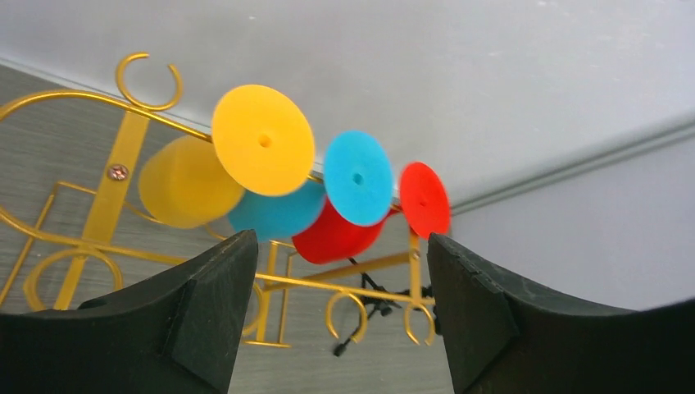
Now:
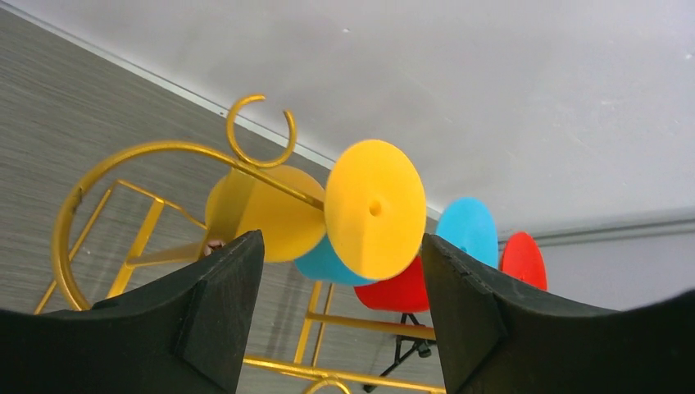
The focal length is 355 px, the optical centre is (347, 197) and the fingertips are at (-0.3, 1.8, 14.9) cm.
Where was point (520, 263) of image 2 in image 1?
[417, 189]
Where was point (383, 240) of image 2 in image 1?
[276, 166]
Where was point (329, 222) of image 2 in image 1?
[220, 150]
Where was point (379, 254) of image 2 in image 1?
[274, 177]
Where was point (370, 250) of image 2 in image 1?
[266, 175]
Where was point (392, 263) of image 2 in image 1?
[287, 183]
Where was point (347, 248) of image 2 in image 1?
[241, 171]
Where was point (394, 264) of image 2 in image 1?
[289, 185]
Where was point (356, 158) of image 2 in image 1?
[238, 99]
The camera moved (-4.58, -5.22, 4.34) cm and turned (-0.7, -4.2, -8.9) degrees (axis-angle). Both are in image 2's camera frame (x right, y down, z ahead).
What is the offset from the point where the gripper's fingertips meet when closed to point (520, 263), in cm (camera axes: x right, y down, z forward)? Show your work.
Same point in image 1: (417, 189)
Lens distortion: small
Without the rotation = (417, 189) rotated by (0.7, 4.2, 8.9) degrees = (445, 198)
Shift in x = 445 - 520 = -75 px
Pixels from centre = 445 - 347 = 98 px
Depth = (focal length * move right - pixels from centre * move ahead) / shift = (355 * (-4.58) - 98 * 4.34) / (-75) = (-1625.9 - 425.32) / (-75) = -2051.22 / (-75) = 27.3 cm
Right of the camera = (x - centre x) * depth / focal length = (520 - 347) * 27.3 / 355 = 13.3 cm
Down from the camera = (y - centre y) * depth / focal length = (263 - 197) * 27.3 / 355 = 5.1 cm
From the fingertips = (right, down, depth) - fingertips = (13.3, 5.1, 27.3) - (-0.3, 1.8, 14.9) = (13.6, 3.3, 12.4) cm
Is that point where the fingertips would close? no
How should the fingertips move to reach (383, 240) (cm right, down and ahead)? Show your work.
Same point in image 1: (276, 166)
Lens distortion: small
Without the rotation = (276, 166) rotated by (0.7, 4.2, 8.9) degrees = (308, 154)
Shift in y = 154 - 240 = -86 px
Pixels from centre = 154 - 197 = -43 px
Depth = (focal length * move down - pixels from centre * move ahead) / shift = (355 * (-5.22) - (-43) * 4.34) / (-86) = (-1853.1 - (-186.62)) / (-86) = -1666.48 / (-86) = 19.4 cm
Right of the camera = (x - centre x) * depth / focal length = (383 - 347) * 19.4 / 355 = 2.0 cm
Down from the camera = (y - centre y) * depth / focal length = (240 - 197) * 19.4 / 355 = 2.3 cm
From the fingertips = (right, down, depth) - fingertips = (2.0, 2.3, 19.4) - (-0.3, 1.8, 14.9) = (2.3, 0.5, 4.5) cm
Is that point where the fingertips would close? no
